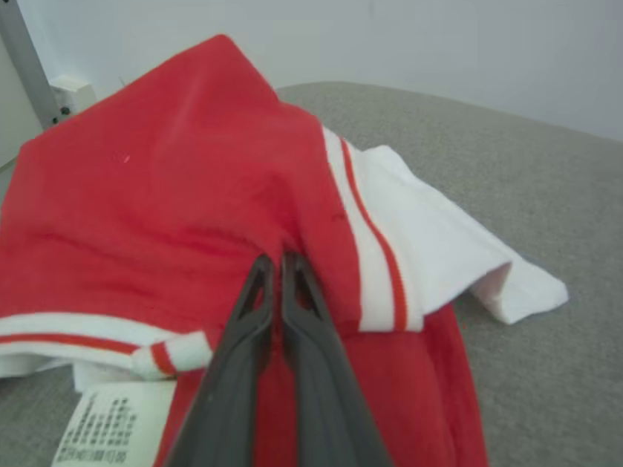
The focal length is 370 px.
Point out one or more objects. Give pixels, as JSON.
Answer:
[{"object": "garment", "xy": [145, 195]}]

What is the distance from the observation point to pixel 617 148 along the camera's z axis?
25.5 cm

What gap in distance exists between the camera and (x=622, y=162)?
23.9cm

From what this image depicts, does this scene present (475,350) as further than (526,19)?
No

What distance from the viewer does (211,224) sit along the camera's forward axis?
0.417ft

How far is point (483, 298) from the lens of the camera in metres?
0.14

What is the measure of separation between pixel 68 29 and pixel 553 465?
756mm

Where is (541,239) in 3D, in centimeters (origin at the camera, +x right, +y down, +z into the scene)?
(10.0, 0.3, 16.8)

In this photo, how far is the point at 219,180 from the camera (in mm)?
133

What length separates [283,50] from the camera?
0.47m

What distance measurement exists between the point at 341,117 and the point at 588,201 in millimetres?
148

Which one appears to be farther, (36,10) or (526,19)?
(36,10)

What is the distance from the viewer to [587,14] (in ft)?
1.20

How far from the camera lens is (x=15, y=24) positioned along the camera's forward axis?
0.52 meters

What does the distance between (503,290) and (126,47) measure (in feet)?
2.04

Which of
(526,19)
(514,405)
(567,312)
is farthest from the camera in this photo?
(526,19)

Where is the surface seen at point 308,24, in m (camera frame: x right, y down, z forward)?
(-0.004, -0.259, 0.447)
